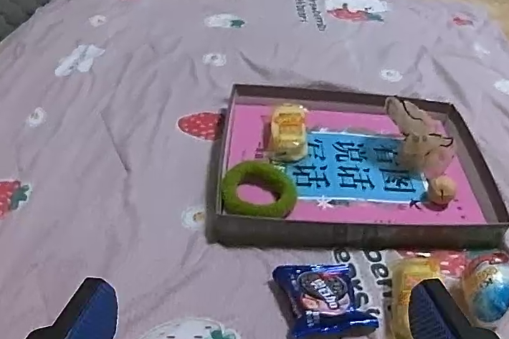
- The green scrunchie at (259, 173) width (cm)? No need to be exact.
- about 7cm
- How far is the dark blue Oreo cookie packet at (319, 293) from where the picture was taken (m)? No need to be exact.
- about 0.35m
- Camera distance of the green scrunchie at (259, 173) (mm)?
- about 460mm
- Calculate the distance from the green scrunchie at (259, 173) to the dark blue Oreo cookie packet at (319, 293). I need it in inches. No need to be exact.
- about 6in
